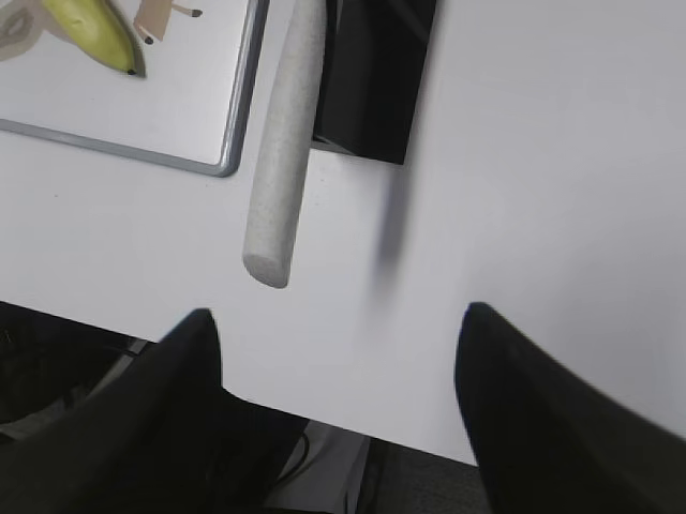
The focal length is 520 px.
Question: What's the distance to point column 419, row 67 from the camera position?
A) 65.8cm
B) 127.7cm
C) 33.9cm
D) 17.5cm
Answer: C

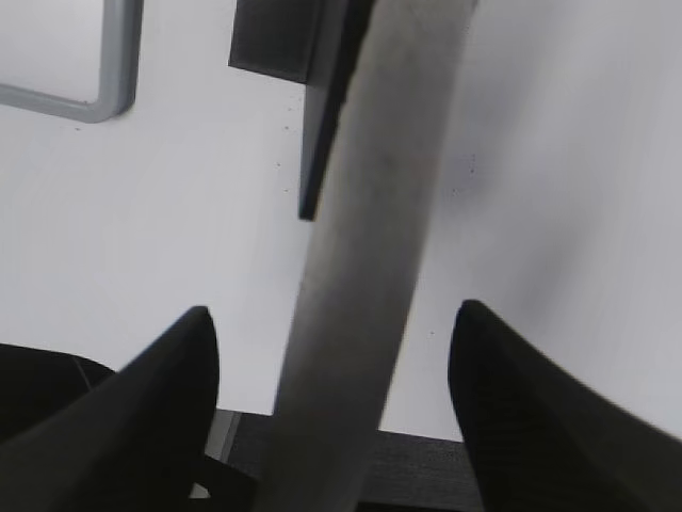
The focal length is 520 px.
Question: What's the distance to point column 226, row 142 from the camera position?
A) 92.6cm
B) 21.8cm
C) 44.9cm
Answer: B

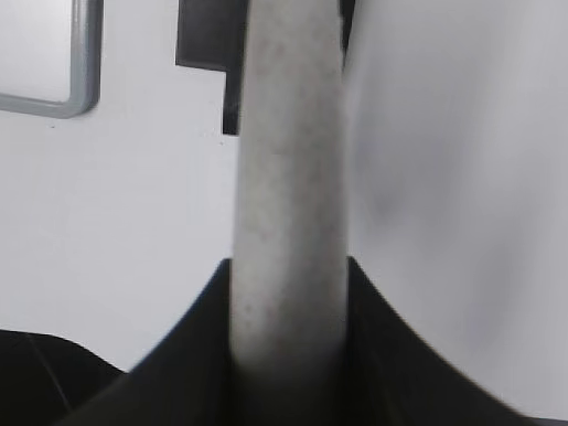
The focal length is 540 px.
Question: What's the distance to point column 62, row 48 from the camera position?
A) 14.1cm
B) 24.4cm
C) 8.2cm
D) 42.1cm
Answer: B

